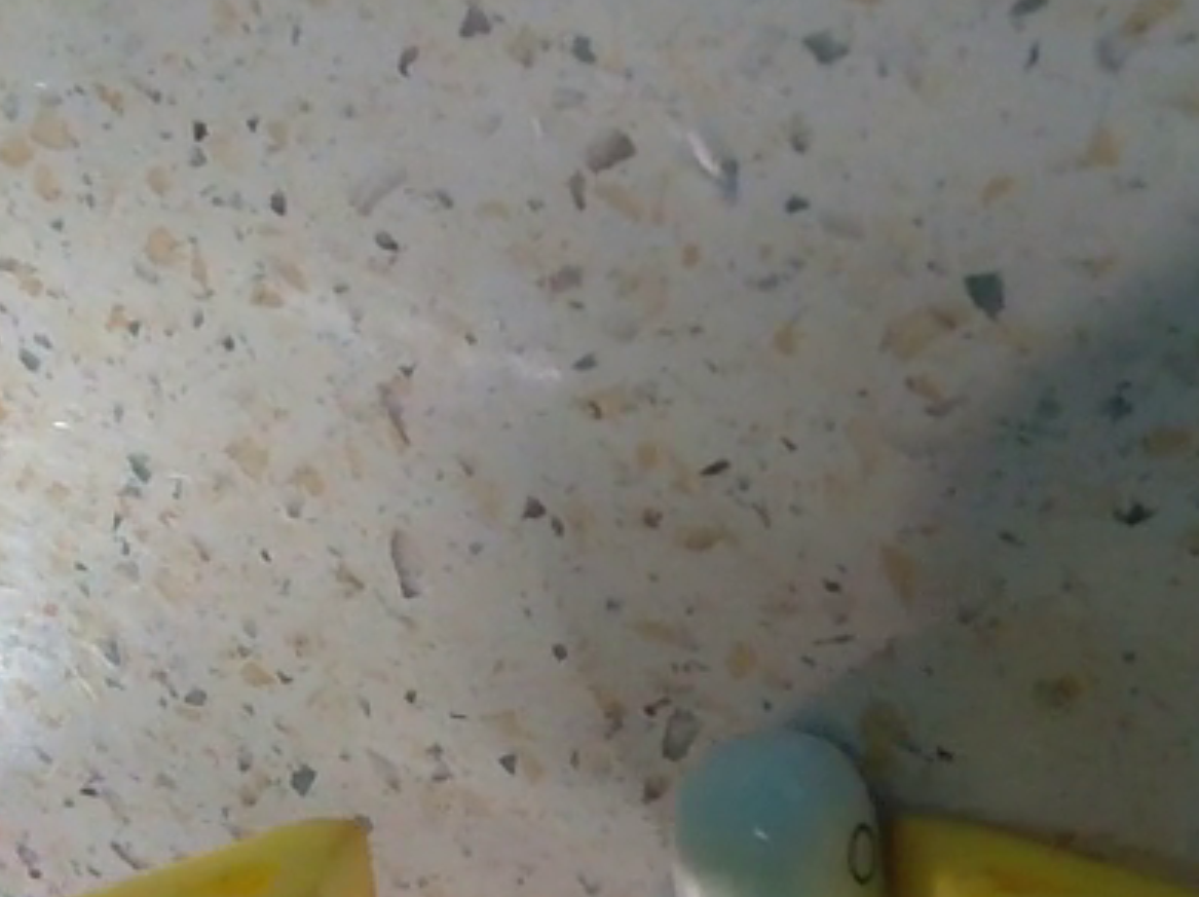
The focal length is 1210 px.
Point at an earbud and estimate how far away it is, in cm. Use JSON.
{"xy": [772, 876], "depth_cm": 8.3}
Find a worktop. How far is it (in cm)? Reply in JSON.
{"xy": [540, 143], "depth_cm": 8.2}
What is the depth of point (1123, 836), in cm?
8.4
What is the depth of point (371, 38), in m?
0.084
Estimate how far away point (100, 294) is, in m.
0.103
